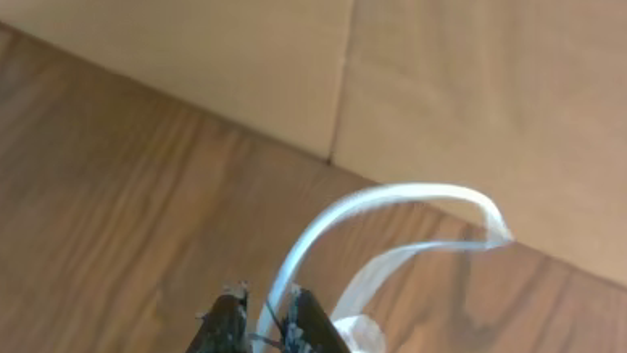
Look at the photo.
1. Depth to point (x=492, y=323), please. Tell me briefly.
From the lens, point (x=492, y=323) is about 417 millimeters away.
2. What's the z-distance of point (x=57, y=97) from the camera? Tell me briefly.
Looking through the camera, point (x=57, y=97) is about 477 millimeters away.
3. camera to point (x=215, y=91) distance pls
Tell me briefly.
From the lens, point (x=215, y=91) is about 437 millimeters away.
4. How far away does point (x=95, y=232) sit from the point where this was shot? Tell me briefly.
Seen from the camera, point (x=95, y=232) lies at a depth of 427 millimeters.
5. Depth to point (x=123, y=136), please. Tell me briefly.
The camera is separated from point (x=123, y=136) by 465 millimeters.
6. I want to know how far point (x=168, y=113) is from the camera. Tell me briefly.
Point (x=168, y=113) sits 476 millimeters from the camera.
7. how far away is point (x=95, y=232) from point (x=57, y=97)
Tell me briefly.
Point (x=95, y=232) lies at a distance from point (x=57, y=97) of about 148 millimeters.
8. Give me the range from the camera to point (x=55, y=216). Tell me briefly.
The z-distance from the camera to point (x=55, y=216) is 431 millimeters.
